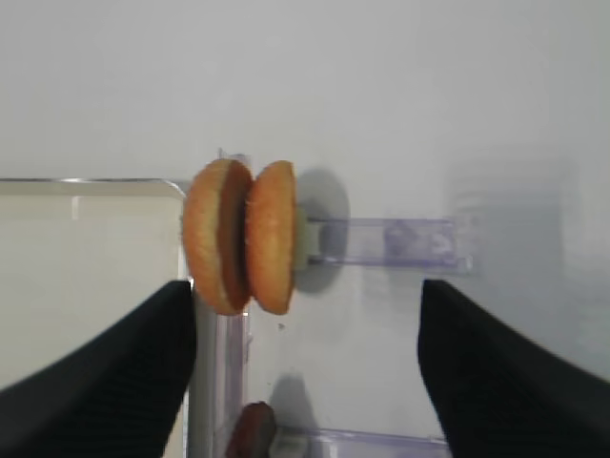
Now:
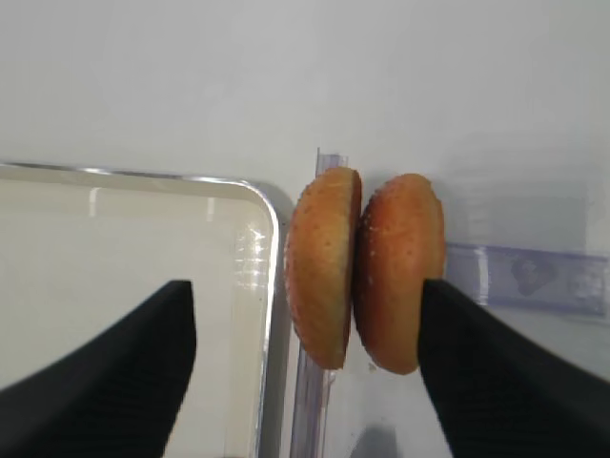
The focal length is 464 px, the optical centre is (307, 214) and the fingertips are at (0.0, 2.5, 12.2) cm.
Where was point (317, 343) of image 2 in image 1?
[205, 290]
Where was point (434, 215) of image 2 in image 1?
[287, 188]
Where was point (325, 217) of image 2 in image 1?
[203, 193]
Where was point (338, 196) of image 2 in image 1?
[214, 177]
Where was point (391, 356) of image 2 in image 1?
[266, 298]
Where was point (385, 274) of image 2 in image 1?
[254, 234]
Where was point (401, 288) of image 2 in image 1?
[264, 243]
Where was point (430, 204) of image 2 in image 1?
[285, 181]
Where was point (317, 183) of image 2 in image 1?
[202, 170]
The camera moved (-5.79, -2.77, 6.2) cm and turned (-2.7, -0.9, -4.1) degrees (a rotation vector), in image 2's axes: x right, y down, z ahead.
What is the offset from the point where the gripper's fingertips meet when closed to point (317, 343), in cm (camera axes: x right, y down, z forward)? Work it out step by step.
Match in image 1: (205, 290)
Lens distortion: small
Corrected for the turn = (205, 290) rotated by (2.7, 0.9, 4.1) degrees = (209, 260)
Disparity in x = 209 − 317 = -108 px
Pixels from centre = 209 − 307 = -98 px
Depth = (focal length × move right − pixels from centre × move ahead) ÷ disparity = (464 × (-5.79) − (-98) × 6.2) ÷ (-108) = (-2686.56 − (-607.6)) ÷ (-108) = -2078.96 ÷ (-108) = 19.2 cm
Right of the camera = (x − centre x) × depth ÷ focal length = (317 − 307) × 19.2 ÷ 464 = 0.4 cm
Down from the camera = (y − centre y) × depth ÷ focal length = (343 − 214) × 19.2 ÷ 464 = 5.3 cm
Offset = (right, down, depth) − fingertips = (0.4, 5.3, 19.2) − (0.0, 2.5, 12.2) = (0.4, 2.8, 7.0) cm
Would the fingertips close on that exact spot? no
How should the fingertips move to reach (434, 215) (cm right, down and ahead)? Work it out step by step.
Match in image 1: (287, 188)
Lens distortion: small
Corrected for the turn = (287, 188) rotated by (2.7, 0.9, 4.1) degrees = (297, 165)
Disparity in x = 297 − 434 = -137 px
Pixels from centre = 297 − 307 = -10 px
Depth = (focal length × move right − pixels from centre × move ahead) ÷ disparity = (464 × (-5.79) − (-10) × 6.2) ÷ (-137) = (-2686.56 − (-62)) ÷ (-137) = -2624.56 ÷ (-137) = 19.2 cm
Right of the camera = (x − centre x) × depth ÷ focal length = (434 − 307) × 19.2 ÷ 464 = 5.3 cm
Down from the camera = (y − centre y) × depth ÷ focal length = (215 − 214) × 19.2 ÷ 464 = 0.0 cm
Offset = (right, down, depth) − fingertips = (5.3, 0.0, 19.2) − (0.0, 2.5, 12.2) = (5.3, -2.5, 7.0) cm
Would the fingertips close on that exact spot? no
